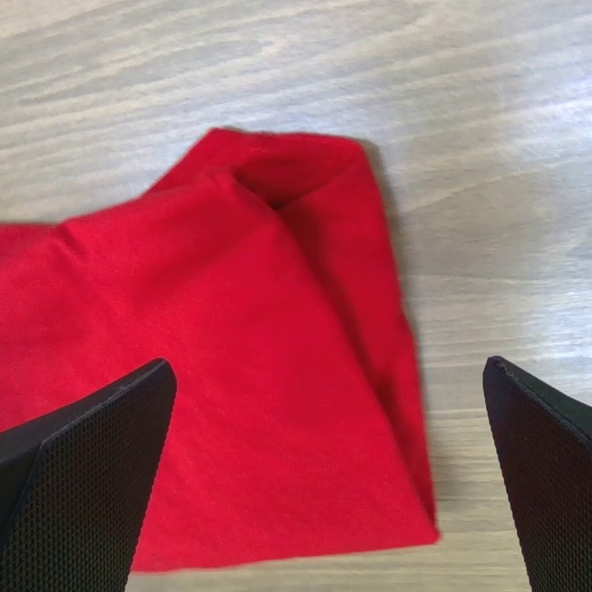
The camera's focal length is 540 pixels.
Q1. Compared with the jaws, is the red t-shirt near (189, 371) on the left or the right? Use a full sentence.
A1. To bring the tool in line with the red t-shirt near (189, 371), nudge it left.

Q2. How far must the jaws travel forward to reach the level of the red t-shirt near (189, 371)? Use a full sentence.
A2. The forward distance from the fingertips along the approach axis to the red t-shirt near (189, 371) is 6.1 centimeters.

